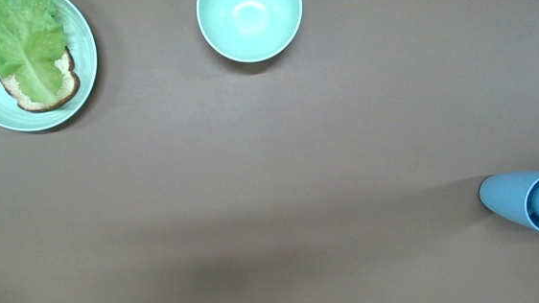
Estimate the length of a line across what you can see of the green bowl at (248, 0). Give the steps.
Real size ≈ 13.4 cm
Edges: (197, 7), (301, 7)
Size in pixels = 301 − 197 = 104 px
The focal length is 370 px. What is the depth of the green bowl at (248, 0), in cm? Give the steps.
Depth = focal length × real size ÷ size in pixels = 370 × 13.4 ÷ 104 = 47.7 cm
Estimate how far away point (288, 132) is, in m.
0.538
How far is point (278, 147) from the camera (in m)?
0.541
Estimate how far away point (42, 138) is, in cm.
53.6
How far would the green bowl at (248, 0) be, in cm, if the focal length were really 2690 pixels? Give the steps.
Depth = focal length × real size ÷ size in pixels = 2690 × 13.4 ÷ 104 = 346.6 cm
